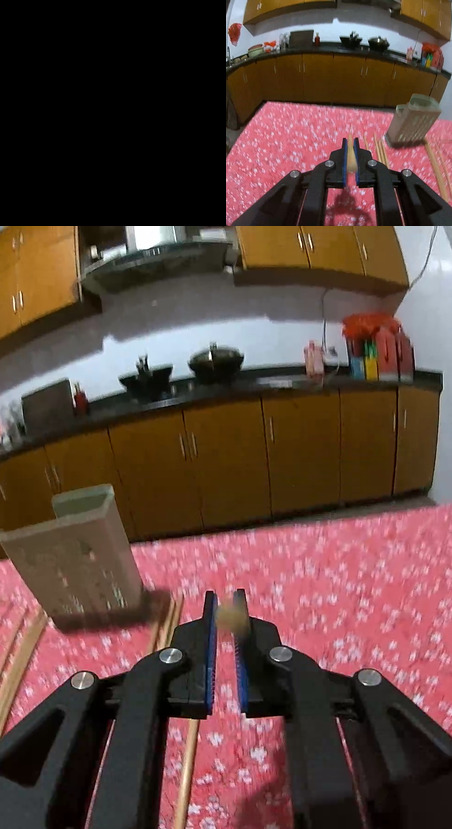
The loose chopsticks seen at x=381, y=152 lies at roughly 277 mm from the camera.
As for pixel x=271, y=79 and the bench seen at x=281, y=141, the farther away is pixel x=271, y=79.
Comparing pixel x=267, y=178 and the holder seen at x=413, y=123, the smaller distance from the camera belongs to pixel x=267, y=178.
A straight line from the bench seen at x=281, y=141 to the holder seen at x=413, y=123 would be 358 mm long.
The estimated depth of pixel x=370, y=87 from the camera is 1408 mm.
